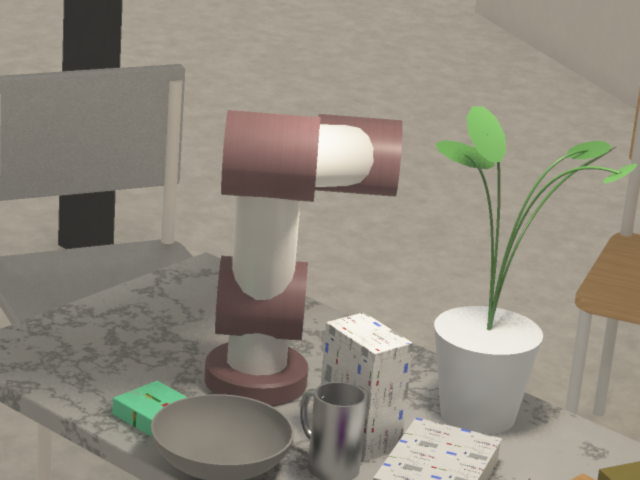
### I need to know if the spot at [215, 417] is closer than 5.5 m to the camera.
Yes.

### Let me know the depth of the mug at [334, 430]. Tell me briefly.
About 2.35 m from the camera.

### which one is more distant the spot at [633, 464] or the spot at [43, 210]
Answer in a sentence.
The spot at [43, 210] is further.

